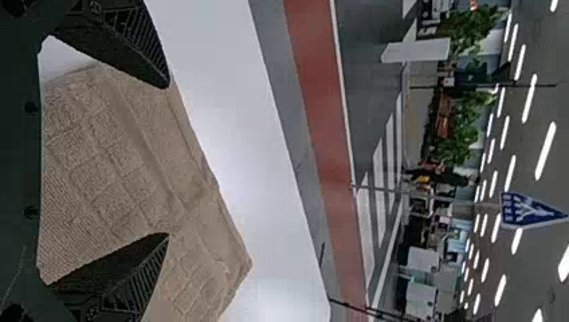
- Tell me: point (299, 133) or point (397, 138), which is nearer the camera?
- Point (299, 133)
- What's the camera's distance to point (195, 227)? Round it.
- Roughly 0.3m
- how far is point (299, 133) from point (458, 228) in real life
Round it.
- Roughly 9.2m
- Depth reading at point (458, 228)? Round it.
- Roughly 9.3m
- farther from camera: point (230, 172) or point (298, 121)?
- Point (298, 121)
